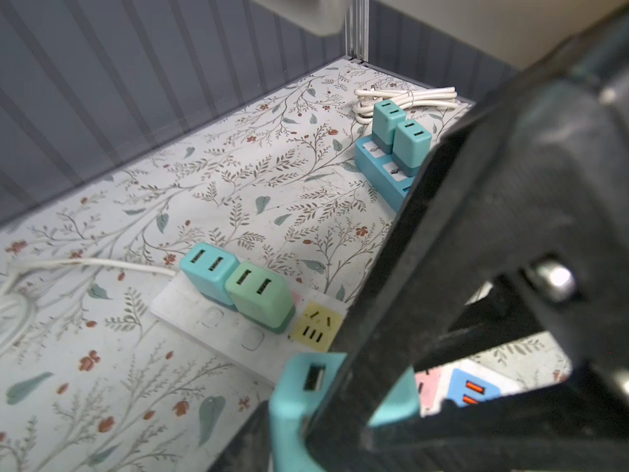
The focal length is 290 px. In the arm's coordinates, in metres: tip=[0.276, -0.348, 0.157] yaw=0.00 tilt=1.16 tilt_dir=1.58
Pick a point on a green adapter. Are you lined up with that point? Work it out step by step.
Green adapter: pixel (259, 301)
Where the gripper would land if it went straight down: (353, 419)
Offset right in the picture ≈ -0.066 m
Offset up in the picture ≈ 0.083 m
Picture right, in the arm's axes = (cos(yaw), sin(yaw)) = (cos(0.00), sin(0.00)) = (1.000, 0.000)
Picture up, in the arm's axes = (-sin(yaw), cos(yaw)) = (0.000, 1.000)
Move = offset right * picture right + offset up * picture up = -0.066 * (1.000, 0.000) + 0.083 * (0.000, 1.000) = (-0.066, 0.083) m
New position = tip + move = (0.276, -0.348) + (-0.066, 0.083) = (0.210, -0.265) m
Length of the move = sqrt((-0.066)^2 + 0.083^2) = 0.106 m
Lined up (within 0.02 m)? 0.106 >= 0.02, so no
